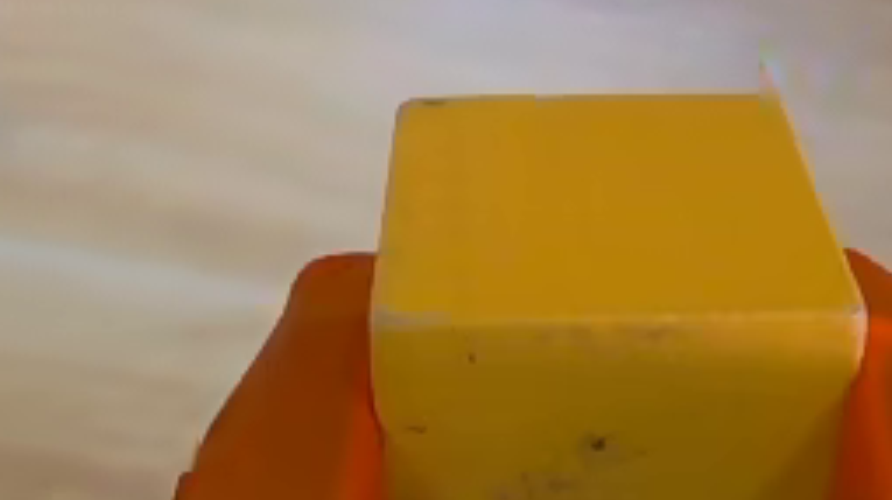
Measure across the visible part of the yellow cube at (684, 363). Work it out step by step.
Actual size ≈ 4.2 cm
Edges: (376, 363), (858, 363)
Size in the image = 858 - 376 = 482 px
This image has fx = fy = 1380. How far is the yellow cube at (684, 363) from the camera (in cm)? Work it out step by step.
Depth = focal length · actual size / size in the image = 1380 · 4.2 / 482 = 12.0 cm
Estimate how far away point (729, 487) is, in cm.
12.6
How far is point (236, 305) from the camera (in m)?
0.295
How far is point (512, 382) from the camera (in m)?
0.119
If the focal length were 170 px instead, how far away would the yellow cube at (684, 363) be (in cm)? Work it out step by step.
Depth = focal length · actual size / size in the image = 170 · 4.2 / 482 = 1.5 cm
